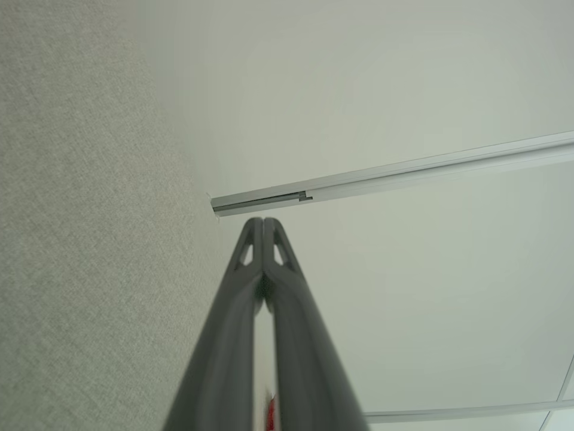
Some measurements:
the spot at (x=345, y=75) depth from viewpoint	602 mm.
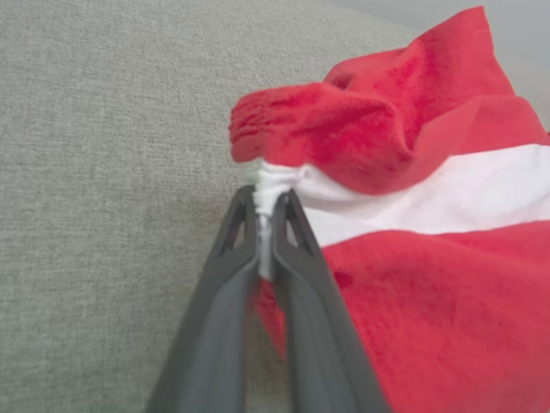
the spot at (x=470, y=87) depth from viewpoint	155 mm.
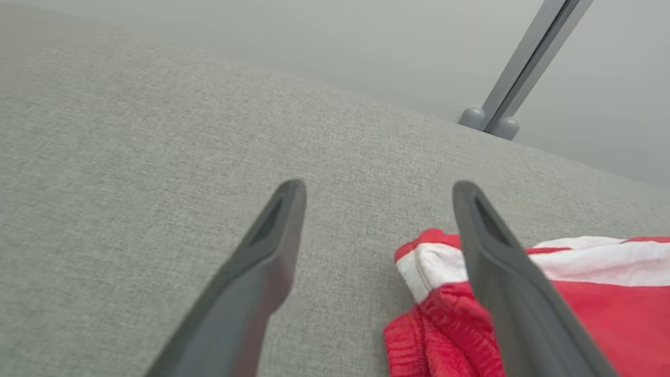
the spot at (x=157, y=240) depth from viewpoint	219 mm.
